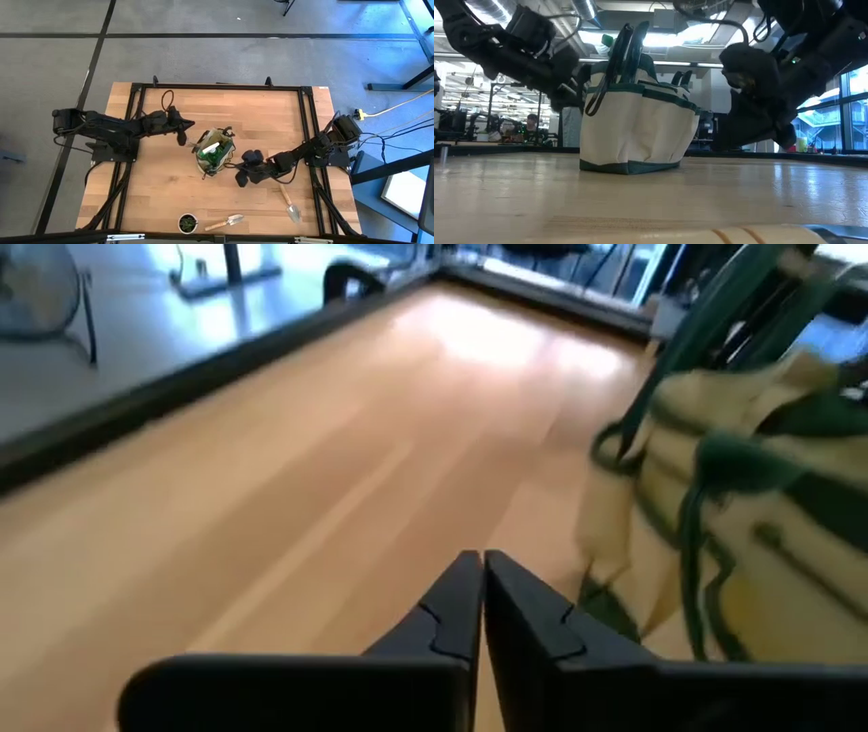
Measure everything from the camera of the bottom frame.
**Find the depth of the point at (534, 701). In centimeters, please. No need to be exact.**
7 cm.

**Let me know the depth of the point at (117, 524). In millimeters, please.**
240 mm.

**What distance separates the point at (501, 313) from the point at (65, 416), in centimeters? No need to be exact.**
48 cm.

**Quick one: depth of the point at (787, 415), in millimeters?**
183 mm.

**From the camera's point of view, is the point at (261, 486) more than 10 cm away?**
Yes.

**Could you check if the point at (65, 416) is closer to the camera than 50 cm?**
Yes.

